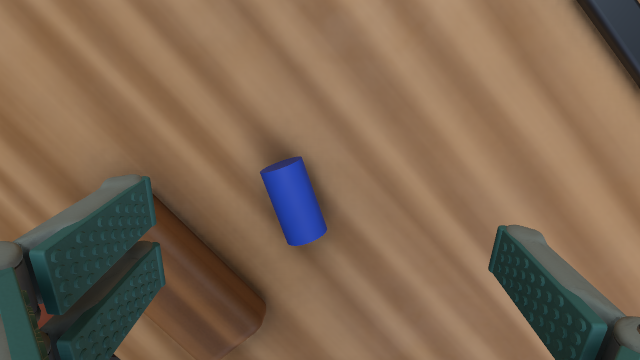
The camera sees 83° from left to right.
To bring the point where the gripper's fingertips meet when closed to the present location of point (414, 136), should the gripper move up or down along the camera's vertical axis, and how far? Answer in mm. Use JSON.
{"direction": "up", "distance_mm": 49}

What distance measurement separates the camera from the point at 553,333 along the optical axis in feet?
0.314

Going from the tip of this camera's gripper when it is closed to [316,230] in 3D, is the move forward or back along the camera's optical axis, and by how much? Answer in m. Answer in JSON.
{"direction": "forward", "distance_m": 0.094}

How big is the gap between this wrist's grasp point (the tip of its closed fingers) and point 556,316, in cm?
7.2

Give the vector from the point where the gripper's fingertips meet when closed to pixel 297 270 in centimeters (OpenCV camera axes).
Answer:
(-1.8, 4.4, 13.0)

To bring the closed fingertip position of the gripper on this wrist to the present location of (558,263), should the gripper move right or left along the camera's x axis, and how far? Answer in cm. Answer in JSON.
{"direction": "right", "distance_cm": 6.7}

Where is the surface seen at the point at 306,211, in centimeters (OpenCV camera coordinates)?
(-0.8, 1.9, 22.1)

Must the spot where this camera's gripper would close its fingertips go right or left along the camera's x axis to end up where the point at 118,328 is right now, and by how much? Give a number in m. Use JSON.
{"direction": "left", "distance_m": 0.063}

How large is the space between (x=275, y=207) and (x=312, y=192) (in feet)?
0.081

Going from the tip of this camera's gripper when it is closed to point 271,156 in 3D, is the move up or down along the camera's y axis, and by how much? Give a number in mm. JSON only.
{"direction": "up", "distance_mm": 37}

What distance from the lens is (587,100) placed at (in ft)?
0.707

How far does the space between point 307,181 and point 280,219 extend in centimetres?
2.9

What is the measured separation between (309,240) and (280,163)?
52mm

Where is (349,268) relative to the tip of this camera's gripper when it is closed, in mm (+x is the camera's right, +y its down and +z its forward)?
(19, 42, 127)

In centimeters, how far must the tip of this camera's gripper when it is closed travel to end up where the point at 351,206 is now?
11.6

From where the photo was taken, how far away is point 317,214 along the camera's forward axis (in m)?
0.227

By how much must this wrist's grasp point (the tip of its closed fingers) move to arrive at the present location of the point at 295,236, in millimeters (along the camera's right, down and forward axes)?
(-17, 14, 93)

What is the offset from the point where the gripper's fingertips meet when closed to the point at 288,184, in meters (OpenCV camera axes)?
(-0.020, -0.019, 0.084)

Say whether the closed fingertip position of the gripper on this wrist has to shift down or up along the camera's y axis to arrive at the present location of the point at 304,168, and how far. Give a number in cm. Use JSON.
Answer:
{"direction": "up", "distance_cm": 2.9}

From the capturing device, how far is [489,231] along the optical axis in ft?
0.795
